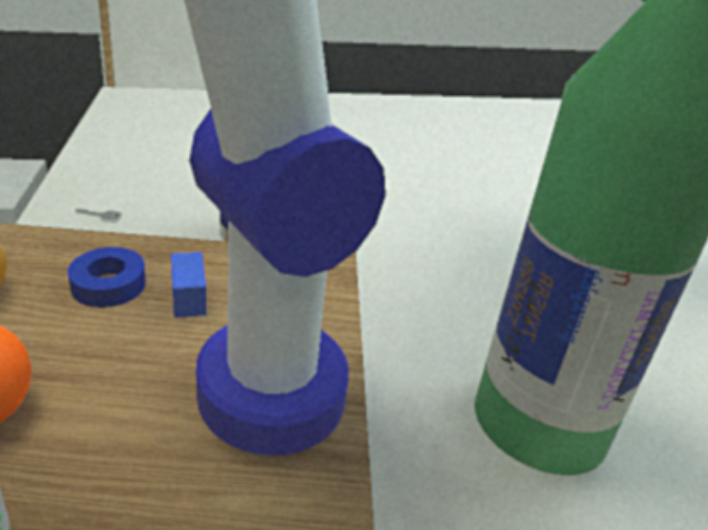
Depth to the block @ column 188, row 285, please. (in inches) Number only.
18.6
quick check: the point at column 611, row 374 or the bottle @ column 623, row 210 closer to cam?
bottle @ column 623, row 210
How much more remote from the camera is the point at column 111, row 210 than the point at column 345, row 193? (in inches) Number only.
11.8
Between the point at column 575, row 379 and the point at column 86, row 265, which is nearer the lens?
point at column 575, row 379
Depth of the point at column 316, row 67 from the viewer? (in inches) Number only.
11.0
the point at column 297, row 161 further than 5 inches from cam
yes
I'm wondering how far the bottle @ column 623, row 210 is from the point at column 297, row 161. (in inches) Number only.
6.3
